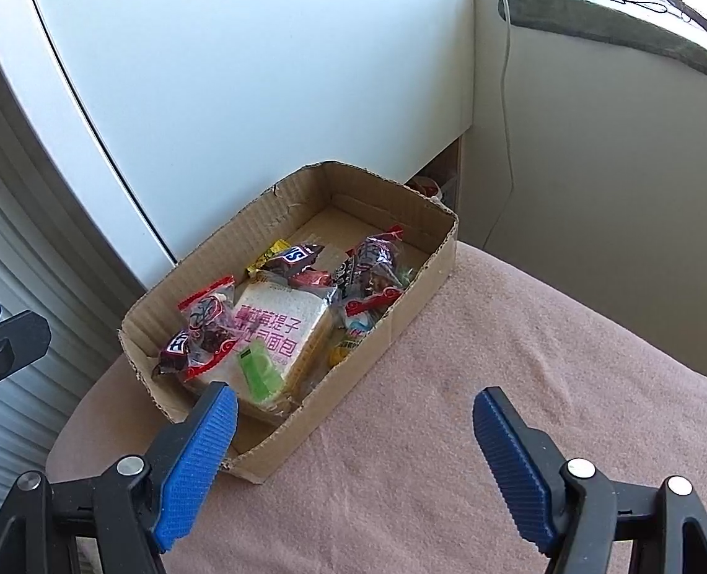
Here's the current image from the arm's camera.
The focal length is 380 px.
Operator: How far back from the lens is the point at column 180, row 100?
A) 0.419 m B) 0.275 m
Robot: B
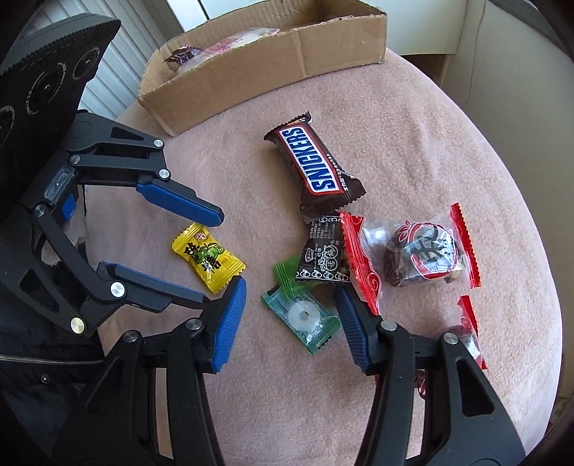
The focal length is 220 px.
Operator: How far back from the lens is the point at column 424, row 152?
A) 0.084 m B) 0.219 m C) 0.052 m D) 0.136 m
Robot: D
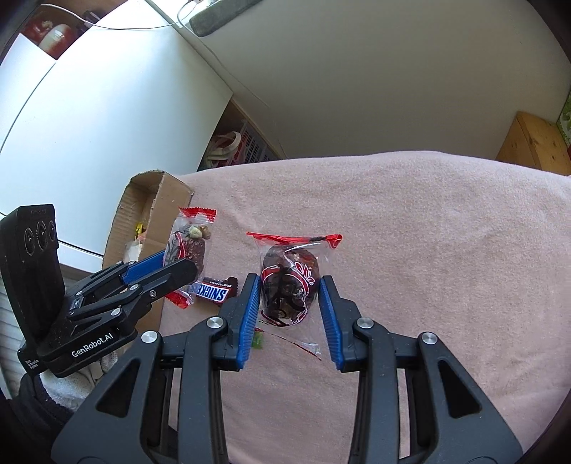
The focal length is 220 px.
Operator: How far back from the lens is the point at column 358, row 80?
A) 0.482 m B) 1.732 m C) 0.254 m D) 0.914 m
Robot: A
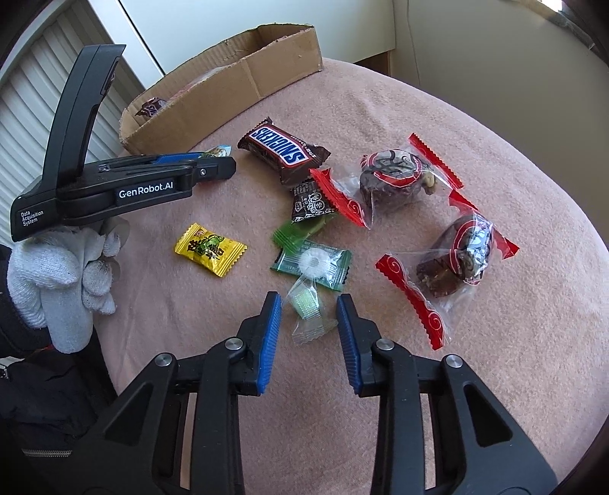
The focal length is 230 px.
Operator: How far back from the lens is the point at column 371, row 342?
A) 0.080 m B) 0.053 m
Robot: A
